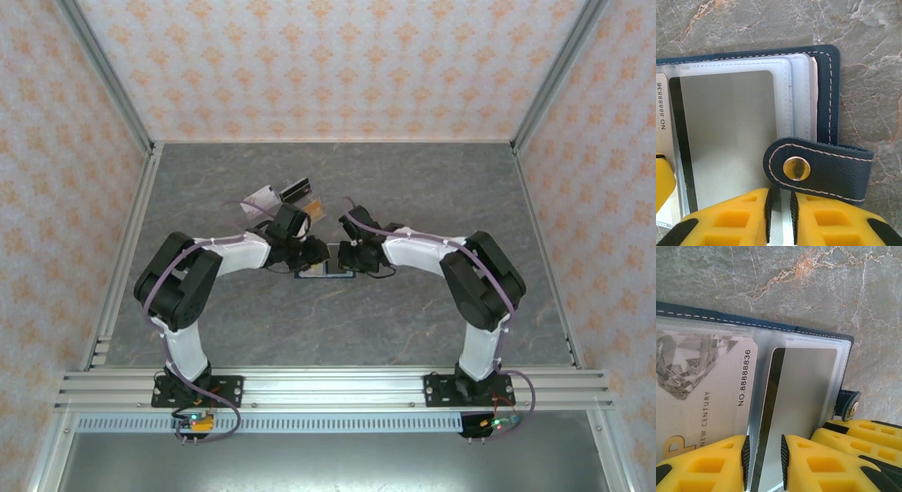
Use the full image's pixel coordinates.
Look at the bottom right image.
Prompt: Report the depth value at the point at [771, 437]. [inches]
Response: Approx. 4.2 in

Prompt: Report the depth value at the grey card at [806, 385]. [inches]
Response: Approx. 4.6 in

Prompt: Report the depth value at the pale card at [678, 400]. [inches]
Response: Approx. 2.7 in

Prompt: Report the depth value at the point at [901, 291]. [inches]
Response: Approx. 7.7 in

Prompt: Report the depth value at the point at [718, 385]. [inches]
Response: Approx. 3.0 in

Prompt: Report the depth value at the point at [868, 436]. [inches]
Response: Approx. 5.1 in

